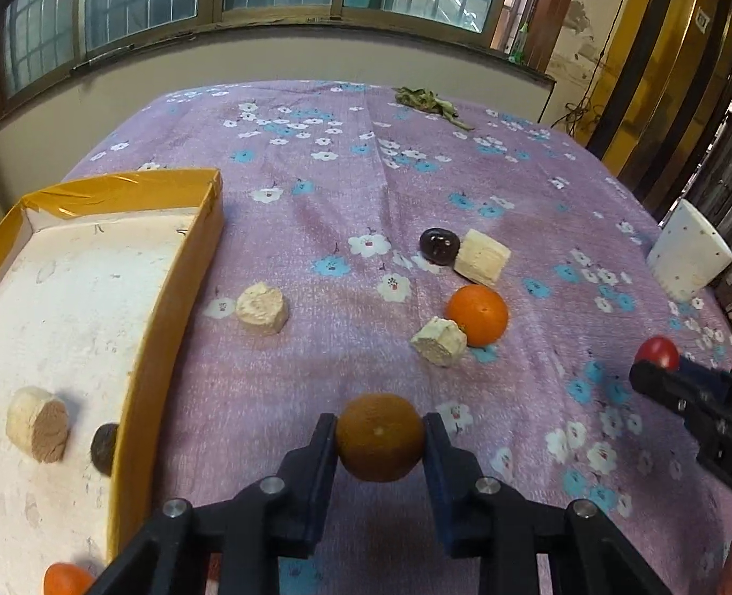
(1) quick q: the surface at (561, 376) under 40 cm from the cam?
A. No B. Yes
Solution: B. Yes
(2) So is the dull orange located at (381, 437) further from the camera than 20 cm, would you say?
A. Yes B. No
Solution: B. No
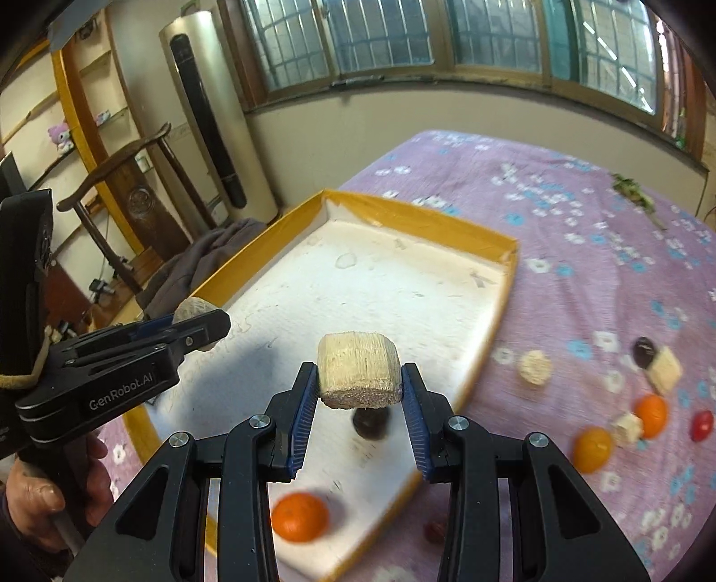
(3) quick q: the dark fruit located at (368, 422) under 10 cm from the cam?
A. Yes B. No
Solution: B. No
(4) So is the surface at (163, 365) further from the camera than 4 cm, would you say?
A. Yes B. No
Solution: A. Yes
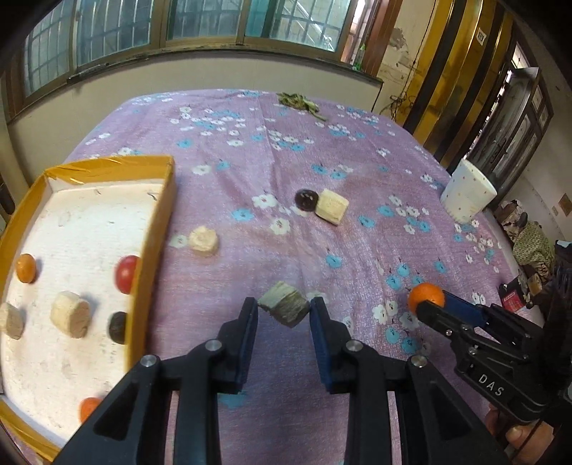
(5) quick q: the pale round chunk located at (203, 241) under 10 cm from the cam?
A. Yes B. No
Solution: B. No
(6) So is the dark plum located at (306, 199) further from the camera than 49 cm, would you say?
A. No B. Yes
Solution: A. No
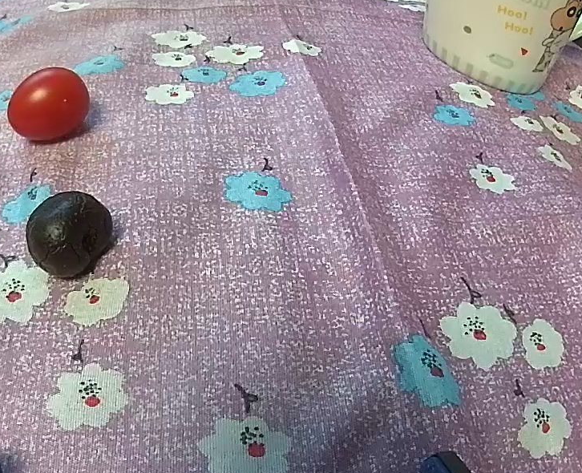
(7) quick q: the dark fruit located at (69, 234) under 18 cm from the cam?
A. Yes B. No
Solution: A. Yes
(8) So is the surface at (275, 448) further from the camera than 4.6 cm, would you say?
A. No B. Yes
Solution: B. Yes
